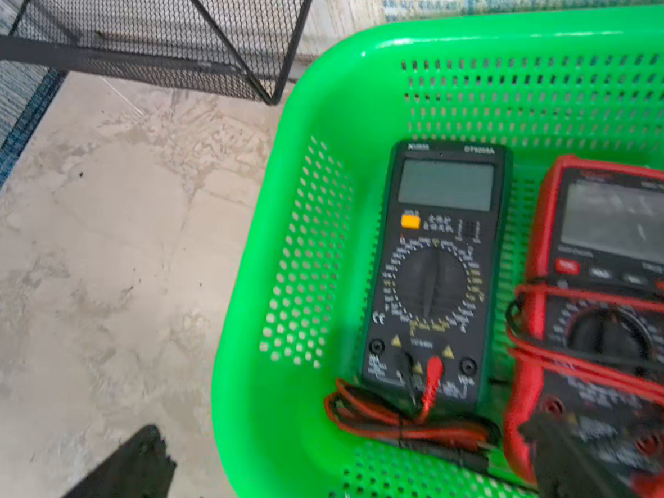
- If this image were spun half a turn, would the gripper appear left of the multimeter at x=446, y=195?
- No
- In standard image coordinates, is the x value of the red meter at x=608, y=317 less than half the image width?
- No
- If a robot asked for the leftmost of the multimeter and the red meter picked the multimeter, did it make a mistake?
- No
